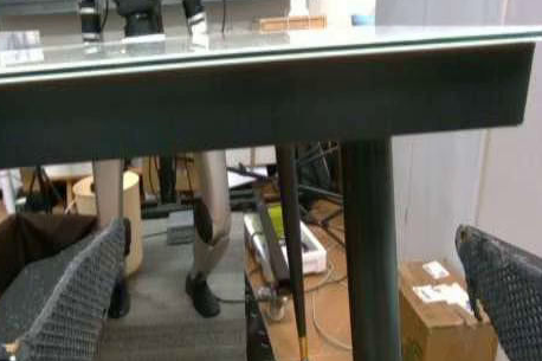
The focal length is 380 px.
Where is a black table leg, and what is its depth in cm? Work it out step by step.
Location: (372, 308)
Opposite edges: (351, 311), (398, 309)
Size in pixels = sqrt((398 - 351)**2 + (311 - 309)**2) = 47 px
Physical size ~ 4.8 cm
Depth = focal length * physical size / size in pixels = 380 * 4.8 / 47 = 38.8 cm
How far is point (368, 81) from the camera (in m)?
0.239
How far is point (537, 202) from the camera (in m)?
0.899
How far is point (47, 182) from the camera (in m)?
2.323
